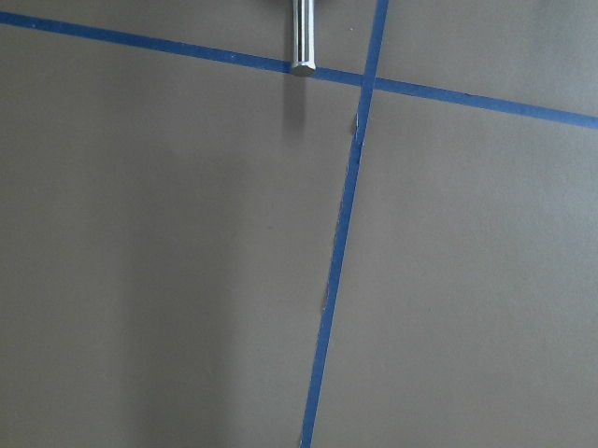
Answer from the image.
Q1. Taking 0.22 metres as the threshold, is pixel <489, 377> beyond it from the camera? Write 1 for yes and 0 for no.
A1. 1

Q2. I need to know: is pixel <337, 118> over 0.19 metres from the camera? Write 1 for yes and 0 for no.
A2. 1

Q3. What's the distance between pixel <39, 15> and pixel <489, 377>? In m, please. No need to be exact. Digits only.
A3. 0.50

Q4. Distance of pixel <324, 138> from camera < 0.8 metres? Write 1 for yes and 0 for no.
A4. 1

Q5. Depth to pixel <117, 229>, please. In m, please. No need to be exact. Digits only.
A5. 0.37

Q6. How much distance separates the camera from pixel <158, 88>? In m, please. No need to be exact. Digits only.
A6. 0.37

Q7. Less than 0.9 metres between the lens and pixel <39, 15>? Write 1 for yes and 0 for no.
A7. 1

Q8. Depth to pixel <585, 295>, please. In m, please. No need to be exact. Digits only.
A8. 0.39

